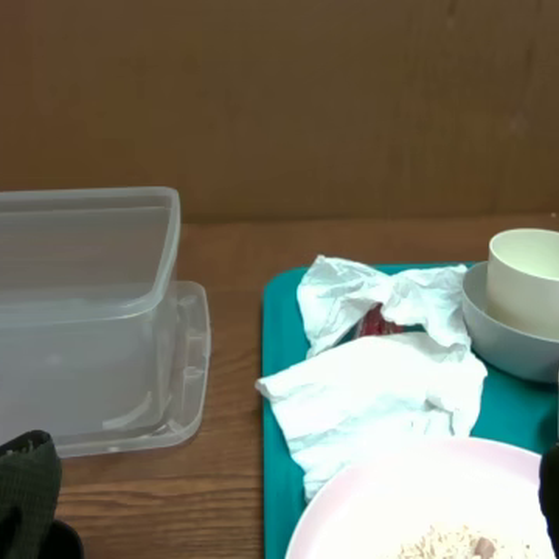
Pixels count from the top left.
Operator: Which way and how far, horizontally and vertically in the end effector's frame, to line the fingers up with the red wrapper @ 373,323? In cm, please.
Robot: right by 5.5cm, down by 13.0cm
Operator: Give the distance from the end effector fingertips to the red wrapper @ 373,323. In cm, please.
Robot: approximately 30.3cm
